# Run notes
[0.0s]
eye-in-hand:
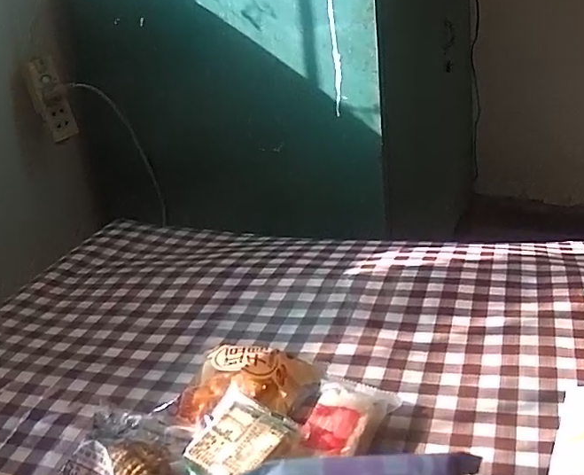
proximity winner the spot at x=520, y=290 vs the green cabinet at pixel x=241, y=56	The spot at x=520, y=290.
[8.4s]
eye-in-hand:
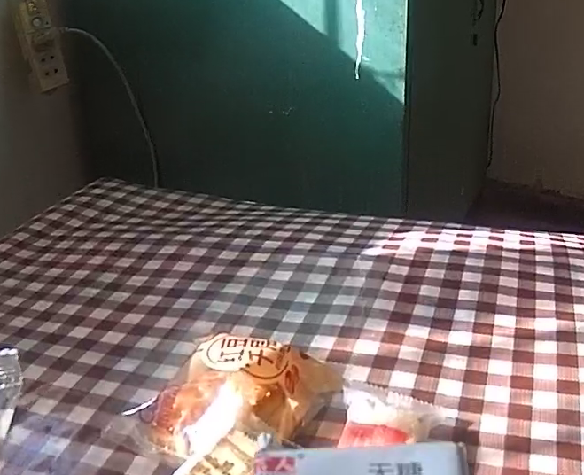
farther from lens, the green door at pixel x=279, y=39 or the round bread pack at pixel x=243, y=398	The green door.
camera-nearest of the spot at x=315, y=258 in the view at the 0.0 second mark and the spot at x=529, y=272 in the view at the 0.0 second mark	The spot at x=529, y=272 in the view at the 0.0 second mark.
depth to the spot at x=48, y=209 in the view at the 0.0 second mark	1.153 meters.
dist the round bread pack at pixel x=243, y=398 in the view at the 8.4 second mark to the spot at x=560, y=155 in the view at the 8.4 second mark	1.482 meters.
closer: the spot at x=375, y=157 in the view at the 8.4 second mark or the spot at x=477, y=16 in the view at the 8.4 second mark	The spot at x=375, y=157 in the view at the 8.4 second mark.
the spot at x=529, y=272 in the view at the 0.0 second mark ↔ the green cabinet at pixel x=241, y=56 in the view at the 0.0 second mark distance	0.620 meters.
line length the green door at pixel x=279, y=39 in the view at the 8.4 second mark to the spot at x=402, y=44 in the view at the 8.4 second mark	0.183 meters.
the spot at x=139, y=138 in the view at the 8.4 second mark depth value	1.104 meters.
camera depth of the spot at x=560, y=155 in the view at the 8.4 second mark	1.585 meters.
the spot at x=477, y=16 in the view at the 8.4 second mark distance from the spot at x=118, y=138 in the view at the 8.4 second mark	0.697 meters.
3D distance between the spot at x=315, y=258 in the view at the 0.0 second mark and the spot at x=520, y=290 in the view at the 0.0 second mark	0.232 meters.
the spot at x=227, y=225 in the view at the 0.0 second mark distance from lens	1.186 meters.
